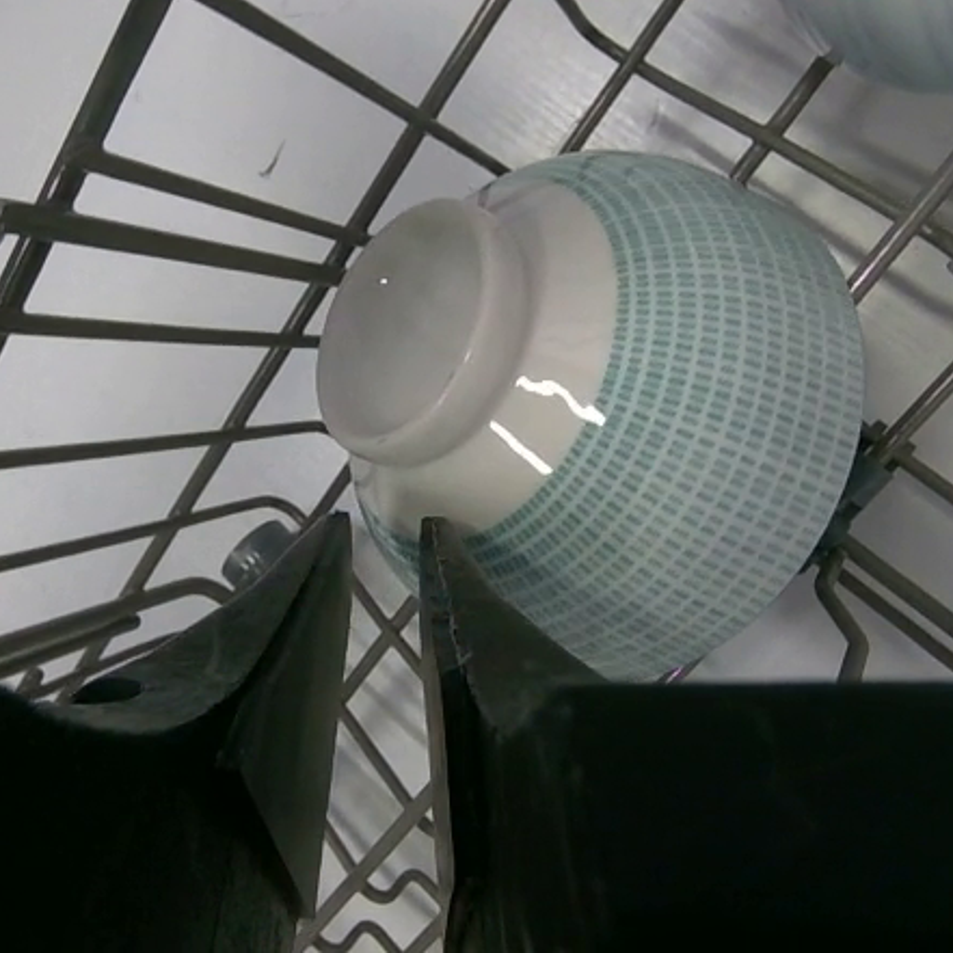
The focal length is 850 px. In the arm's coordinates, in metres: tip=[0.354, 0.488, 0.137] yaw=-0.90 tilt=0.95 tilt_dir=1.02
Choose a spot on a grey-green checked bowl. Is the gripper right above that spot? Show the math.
Grey-green checked bowl: at (655, 435)
Going straight down, the gripper lands at: (401, 530)
Gap right in the image ~ 0.046 m
Gap up in the image ~ 0.017 m
Image right, in the arm's axes = (cos(yaw), sin(yaw)) = (cos(-0.90), sin(-0.90)) = (0.622, -0.783)
Image up, in the arm's axes = (-sin(yaw), cos(yaw)) = (0.783, 0.622)
Move = gap right * image right + gap up * image up = 0.046 * (0.622, -0.783) + 0.017 * (0.783, 0.622) = (0.042, -0.025) m
Goal = tip + move = (0.354, 0.488) + (0.042, -0.025) = (0.396, 0.463) m
Length of the move = sqrt(0.042**2 + (-0.025)**2) = 0.049 m
Lined up (within 0.02 m)? 0.049 >= 0.02, so no
